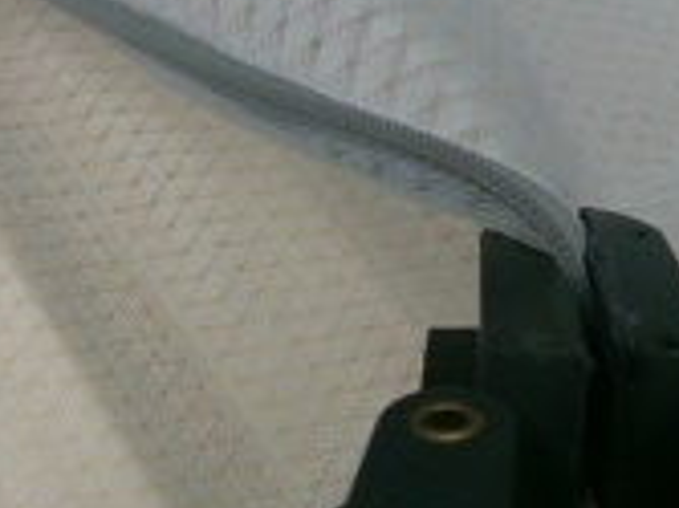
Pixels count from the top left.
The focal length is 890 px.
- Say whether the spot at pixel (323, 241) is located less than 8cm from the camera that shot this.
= no
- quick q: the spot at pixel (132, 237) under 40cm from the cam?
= yes
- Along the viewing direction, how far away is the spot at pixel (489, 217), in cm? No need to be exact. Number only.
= 13
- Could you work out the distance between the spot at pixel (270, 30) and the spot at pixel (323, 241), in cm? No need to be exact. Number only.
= 5
